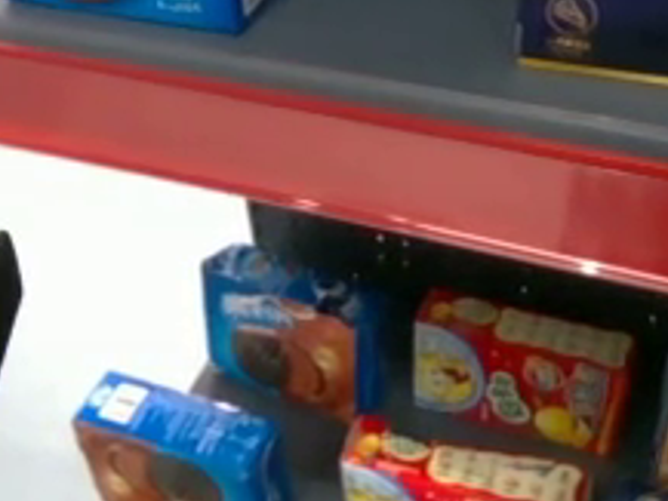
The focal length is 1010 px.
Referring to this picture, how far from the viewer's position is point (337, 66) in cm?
35.5

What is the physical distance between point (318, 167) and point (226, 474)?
11.91 inches

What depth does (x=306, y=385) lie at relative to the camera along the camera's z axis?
0.711 m

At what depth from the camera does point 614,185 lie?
0.310 metres

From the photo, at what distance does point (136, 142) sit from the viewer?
0.370 m

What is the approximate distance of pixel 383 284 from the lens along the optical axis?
27.48 inches

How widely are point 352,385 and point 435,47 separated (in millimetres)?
368

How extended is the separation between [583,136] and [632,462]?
409 mm

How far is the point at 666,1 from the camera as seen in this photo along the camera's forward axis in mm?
318

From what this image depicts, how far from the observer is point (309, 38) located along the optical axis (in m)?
0.369

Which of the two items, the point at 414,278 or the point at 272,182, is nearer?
the point at 272,182

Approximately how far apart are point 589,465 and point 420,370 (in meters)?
0.129

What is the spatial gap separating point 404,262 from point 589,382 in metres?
0.146

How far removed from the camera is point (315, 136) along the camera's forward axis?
0.339m

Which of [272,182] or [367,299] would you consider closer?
[272,182]

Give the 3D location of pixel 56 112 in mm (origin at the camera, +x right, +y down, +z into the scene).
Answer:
(-101, -50, 376)

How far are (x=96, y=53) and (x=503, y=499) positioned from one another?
1.150 feet

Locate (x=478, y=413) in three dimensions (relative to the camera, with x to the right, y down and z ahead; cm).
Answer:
(10.1, 11.4, 69.4)

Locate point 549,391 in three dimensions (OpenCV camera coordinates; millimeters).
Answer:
(143, 94, 658)

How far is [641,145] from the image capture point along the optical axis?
0.311 m
